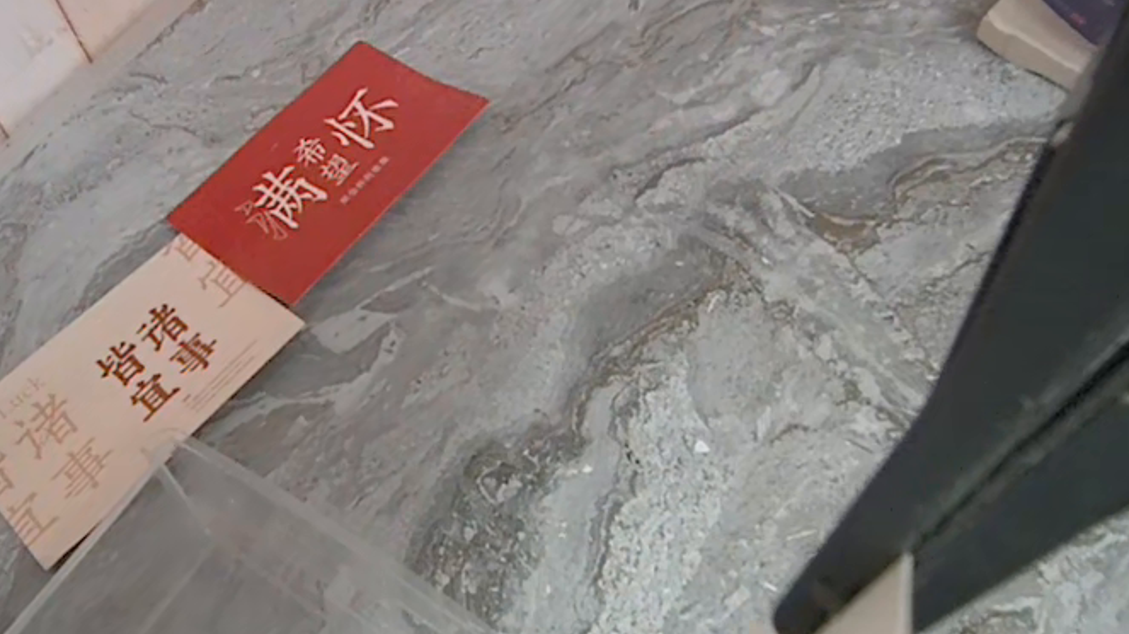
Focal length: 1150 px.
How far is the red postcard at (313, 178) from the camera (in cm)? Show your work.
True size ≈ 13.2 cm
Edges: (228, 264), (418, 74)
Apparent size = √((418 − 228)² + (264 − 74)²) = 269 px
Depth = focal length × true size / apparent size = 1150 × 13.2 / 269 = 56.4 cm
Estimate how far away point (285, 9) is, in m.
0.622
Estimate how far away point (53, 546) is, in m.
0.459
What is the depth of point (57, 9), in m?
0.618
